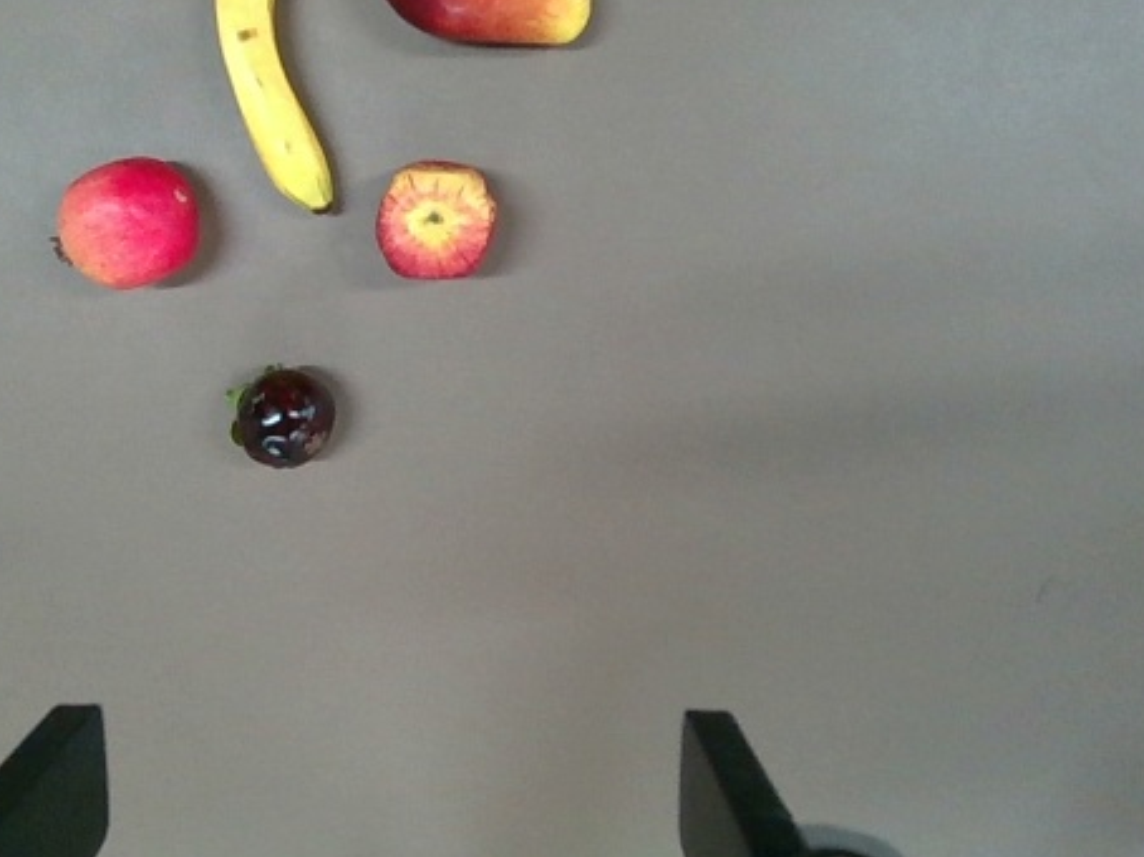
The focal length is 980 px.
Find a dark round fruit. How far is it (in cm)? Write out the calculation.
Position in the image: (286, 407)
Endpoints: (276, 467), (292, 368)
Size in pixels = √((292 − 276)² + (467 − 368)²) = 100 px
Physical size ≈ 6.1 cm
Depth = focal length × physical size ÷ size in pixels = 980 × 6.1 ÷ 100 = 59.8 cm
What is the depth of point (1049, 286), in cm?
59.0
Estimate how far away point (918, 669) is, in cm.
64.6
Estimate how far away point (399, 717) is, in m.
0.674
